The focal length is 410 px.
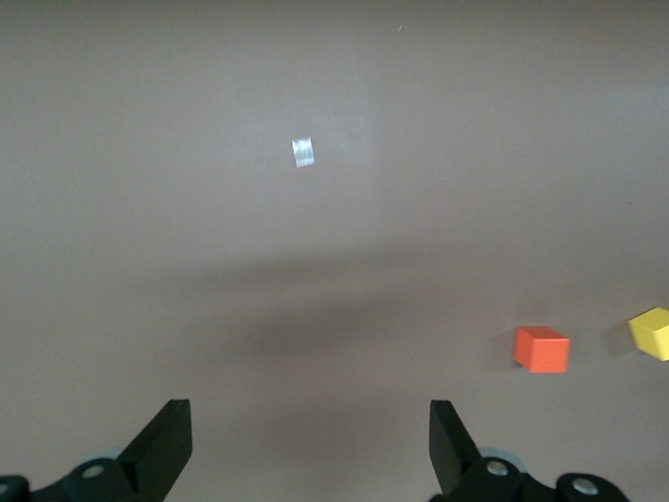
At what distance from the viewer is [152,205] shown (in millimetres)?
512

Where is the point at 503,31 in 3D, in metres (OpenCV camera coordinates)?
(0.212, -0.286, 0.514)

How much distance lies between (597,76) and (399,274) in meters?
0.371

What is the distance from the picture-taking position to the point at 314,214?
53.2 cm

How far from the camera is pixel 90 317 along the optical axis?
529 millimetres

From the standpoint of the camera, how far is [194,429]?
1.860 feet

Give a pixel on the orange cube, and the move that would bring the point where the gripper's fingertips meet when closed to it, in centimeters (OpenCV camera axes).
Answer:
(540, 350), offset (28.4, 6.6, 37.8)

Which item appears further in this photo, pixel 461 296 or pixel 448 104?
pixel 461 296

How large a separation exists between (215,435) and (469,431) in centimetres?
37.3

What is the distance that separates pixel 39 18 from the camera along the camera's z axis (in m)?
0.466

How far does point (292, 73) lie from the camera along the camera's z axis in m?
0.500

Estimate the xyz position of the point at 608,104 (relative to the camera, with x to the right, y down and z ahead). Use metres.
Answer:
(0.366, -0.205, 0.542)

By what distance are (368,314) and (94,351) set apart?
1.218 ft

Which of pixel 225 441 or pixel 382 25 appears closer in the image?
pixel 382 25

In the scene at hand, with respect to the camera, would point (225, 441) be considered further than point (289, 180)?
Yes

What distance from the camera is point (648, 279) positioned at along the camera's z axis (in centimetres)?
59.2

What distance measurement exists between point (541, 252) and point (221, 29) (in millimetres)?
513

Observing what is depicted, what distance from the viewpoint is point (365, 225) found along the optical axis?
21.29 inches
